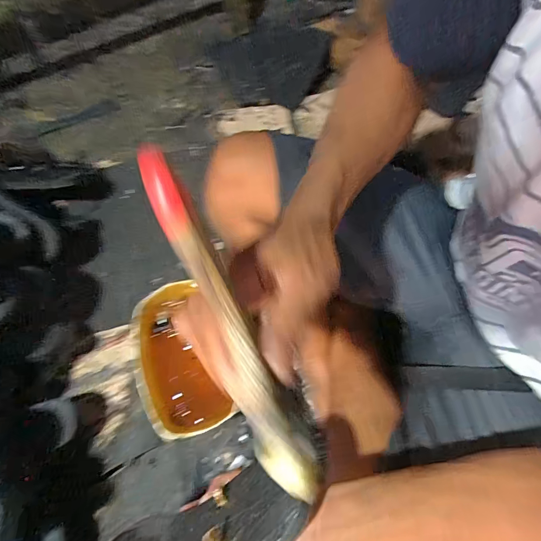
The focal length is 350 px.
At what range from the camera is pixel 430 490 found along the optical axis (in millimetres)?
265

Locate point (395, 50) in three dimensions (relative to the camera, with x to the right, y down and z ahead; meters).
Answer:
(0.095, -0.166, 0.263)

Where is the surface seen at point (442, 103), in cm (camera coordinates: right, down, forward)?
(14.9, -14.5, 30.2)

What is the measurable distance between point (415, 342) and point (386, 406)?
85 millimetres

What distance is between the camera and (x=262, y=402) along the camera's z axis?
16.3cm

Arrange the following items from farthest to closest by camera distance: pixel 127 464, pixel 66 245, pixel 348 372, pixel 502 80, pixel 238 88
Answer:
pixel 238 88, pixel 66 245, pixel 127 464, pixel 348 372, pixel 502 80

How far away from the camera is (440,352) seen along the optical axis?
410mm

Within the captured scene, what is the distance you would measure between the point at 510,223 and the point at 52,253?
0.604 meters

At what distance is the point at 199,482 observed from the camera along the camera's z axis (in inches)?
20.28

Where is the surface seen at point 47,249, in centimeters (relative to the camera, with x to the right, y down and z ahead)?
(-35.3, -3.4, 55.1)

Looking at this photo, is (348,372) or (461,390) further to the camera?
(348,372)

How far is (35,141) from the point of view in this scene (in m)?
0.737

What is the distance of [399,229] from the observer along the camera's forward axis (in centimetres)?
42.5

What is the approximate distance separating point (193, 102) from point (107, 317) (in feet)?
1.472

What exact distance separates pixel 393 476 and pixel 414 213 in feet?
0.922

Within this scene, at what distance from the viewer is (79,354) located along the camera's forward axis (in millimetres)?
558

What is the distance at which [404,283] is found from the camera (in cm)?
43.5

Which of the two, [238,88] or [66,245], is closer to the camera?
[66,245]

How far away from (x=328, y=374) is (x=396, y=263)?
0.165 meters

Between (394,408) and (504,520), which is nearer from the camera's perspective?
(504,520)

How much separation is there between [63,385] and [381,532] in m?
0.489

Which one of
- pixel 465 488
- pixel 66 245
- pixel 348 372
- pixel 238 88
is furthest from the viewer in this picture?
pixel 238 88

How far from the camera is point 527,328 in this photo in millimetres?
307
